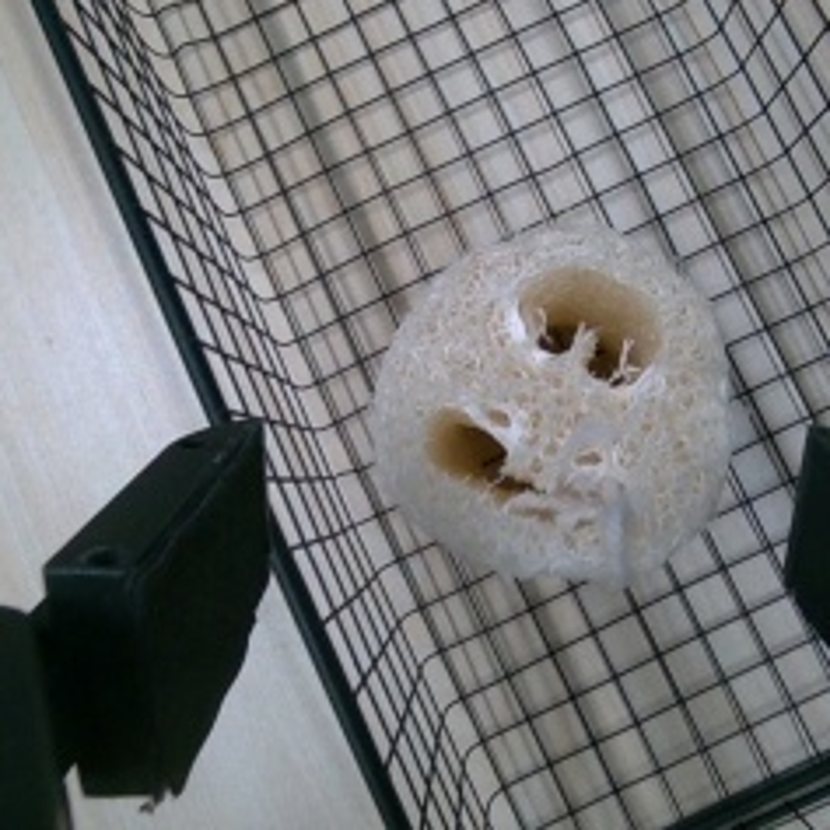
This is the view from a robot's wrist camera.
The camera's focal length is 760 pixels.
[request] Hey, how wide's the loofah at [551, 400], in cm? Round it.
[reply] 6 cm
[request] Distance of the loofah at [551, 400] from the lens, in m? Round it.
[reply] 0.12 m
